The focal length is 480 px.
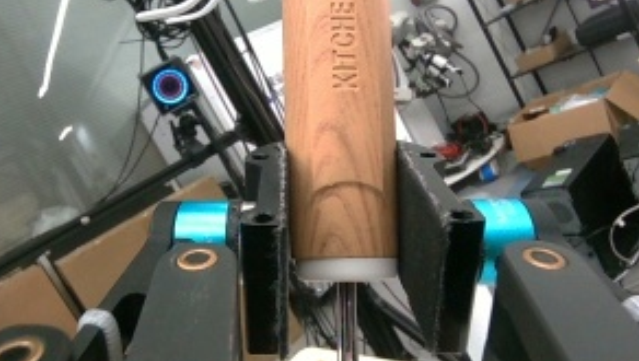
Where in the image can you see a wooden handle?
[340, 68]

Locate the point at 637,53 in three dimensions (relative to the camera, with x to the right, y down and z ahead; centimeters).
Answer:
(167.5, -67.2, 257.8)

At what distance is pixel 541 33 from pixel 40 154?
9.664 ft

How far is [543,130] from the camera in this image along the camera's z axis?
244.7cm

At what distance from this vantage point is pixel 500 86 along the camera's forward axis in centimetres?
318.5

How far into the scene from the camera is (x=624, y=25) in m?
2.50

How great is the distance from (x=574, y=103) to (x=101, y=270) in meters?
2.33

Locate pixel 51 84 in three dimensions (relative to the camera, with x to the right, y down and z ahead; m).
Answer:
(-1.474, -0.529, 2.503)

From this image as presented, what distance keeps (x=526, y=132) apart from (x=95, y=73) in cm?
239.3

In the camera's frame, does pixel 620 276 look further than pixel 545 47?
No

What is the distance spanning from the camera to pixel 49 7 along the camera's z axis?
8.334ft

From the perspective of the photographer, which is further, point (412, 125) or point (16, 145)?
point (412, 125)

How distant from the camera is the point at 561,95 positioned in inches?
105.45

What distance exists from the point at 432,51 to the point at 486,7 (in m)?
0.42

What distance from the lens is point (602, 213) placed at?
5.161 feet

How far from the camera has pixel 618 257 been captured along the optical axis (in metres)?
1.58

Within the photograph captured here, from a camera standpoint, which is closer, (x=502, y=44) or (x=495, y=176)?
(x=495, y=176)

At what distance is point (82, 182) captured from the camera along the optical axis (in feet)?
8.31
